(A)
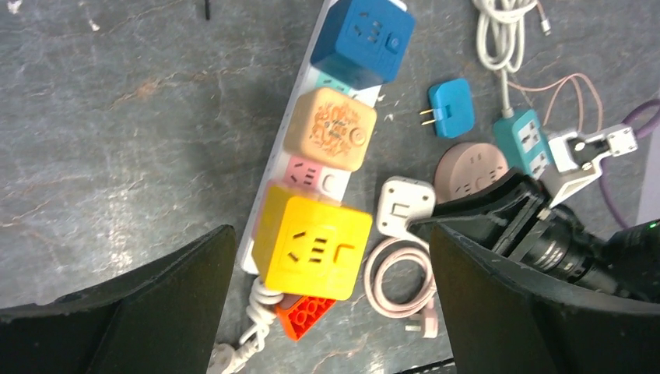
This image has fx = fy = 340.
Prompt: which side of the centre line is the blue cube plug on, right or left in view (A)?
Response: Right

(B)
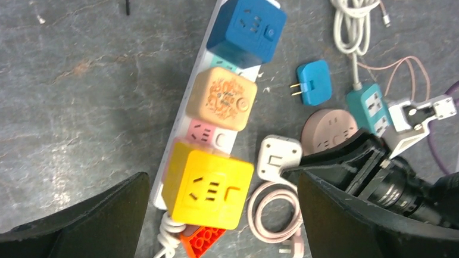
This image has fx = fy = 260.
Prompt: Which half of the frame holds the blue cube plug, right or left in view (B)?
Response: Right

